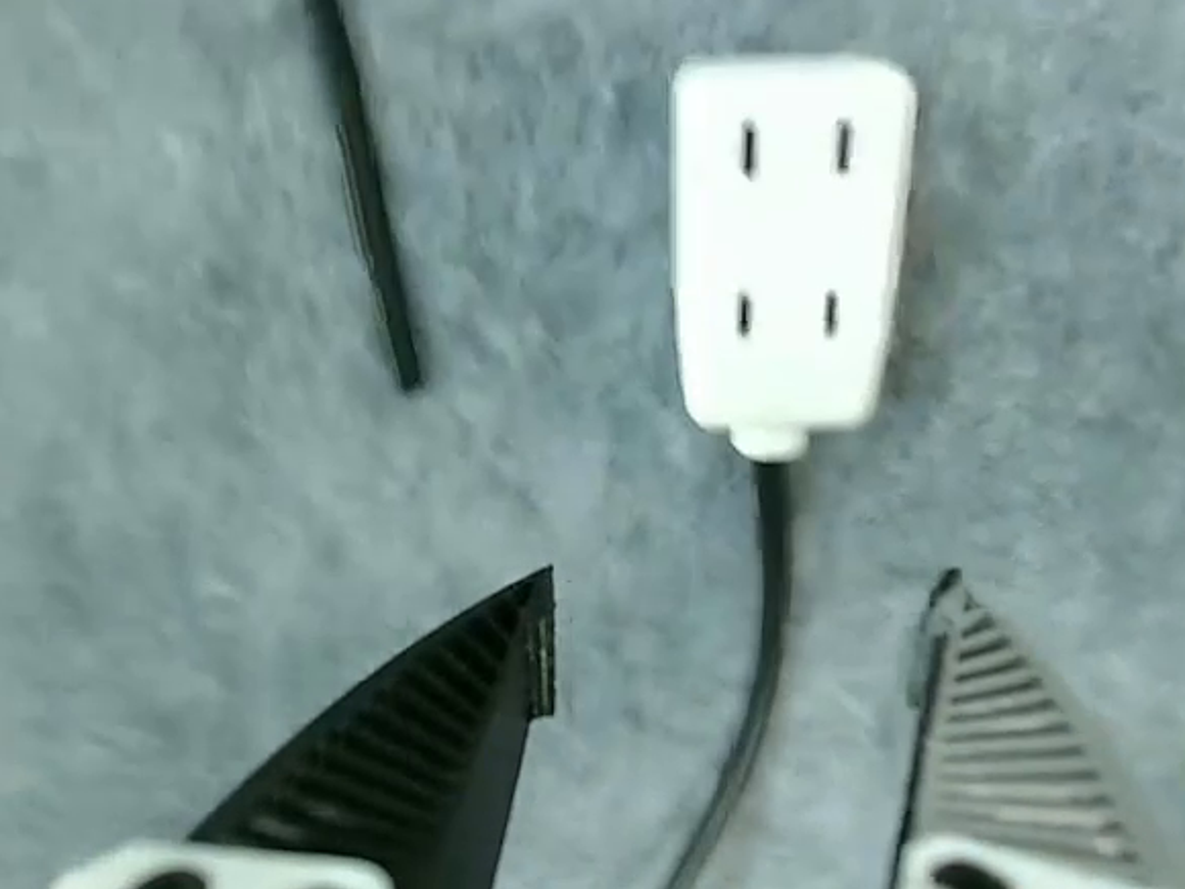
The outlet socket @ (791,238) measures 3.0 cm across.
In camera coordinates, the outlet socket @ (791,238) has a depth of 12.2 cm.
The longest visible dimension of the outlet socket @ (791,238) is 5.7 cm.
